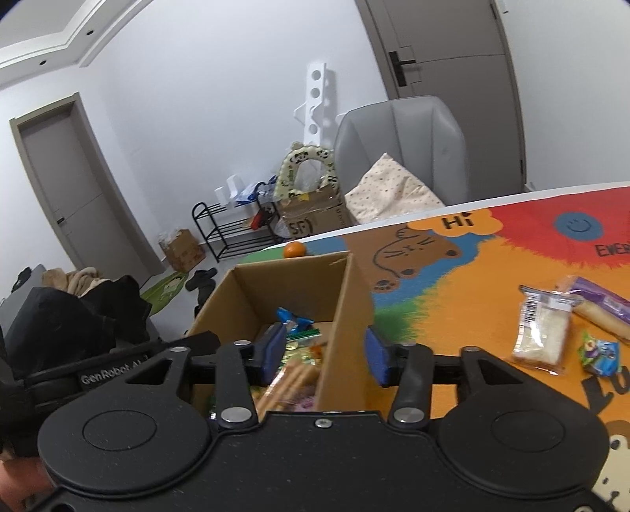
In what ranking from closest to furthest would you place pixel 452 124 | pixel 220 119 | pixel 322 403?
pixel 322 403
pixel 452 124
pixel 220 119

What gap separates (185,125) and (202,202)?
648mm

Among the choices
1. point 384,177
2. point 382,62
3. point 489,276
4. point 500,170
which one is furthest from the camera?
point 500,170

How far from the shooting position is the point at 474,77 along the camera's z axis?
1.392 metres

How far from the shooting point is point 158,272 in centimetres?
266.0

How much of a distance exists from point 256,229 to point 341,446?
2.097 meters

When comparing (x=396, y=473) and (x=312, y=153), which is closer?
(x=396, y=473)

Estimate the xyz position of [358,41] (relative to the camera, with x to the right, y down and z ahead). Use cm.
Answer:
(21.2, -132.2, 141.8)

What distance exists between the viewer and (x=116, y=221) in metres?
2.268

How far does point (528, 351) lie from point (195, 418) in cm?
27.5

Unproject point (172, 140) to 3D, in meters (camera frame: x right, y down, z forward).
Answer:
(-1.199, -0.953, 1.985)

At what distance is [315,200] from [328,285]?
146.8 cm

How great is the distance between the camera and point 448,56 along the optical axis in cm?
135.7

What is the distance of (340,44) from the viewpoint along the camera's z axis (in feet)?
4.741

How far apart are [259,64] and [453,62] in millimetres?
1235

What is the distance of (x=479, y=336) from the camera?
27.5 centimetres

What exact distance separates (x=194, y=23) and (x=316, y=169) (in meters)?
1.450

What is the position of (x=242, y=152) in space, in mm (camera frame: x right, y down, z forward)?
(-582, -779, 1973)

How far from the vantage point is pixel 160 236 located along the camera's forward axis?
8.050 feet

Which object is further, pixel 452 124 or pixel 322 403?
pixel 452 124

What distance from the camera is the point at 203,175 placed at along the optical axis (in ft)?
6.983

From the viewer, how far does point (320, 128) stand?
167.8cm

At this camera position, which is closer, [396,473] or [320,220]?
[396,473]
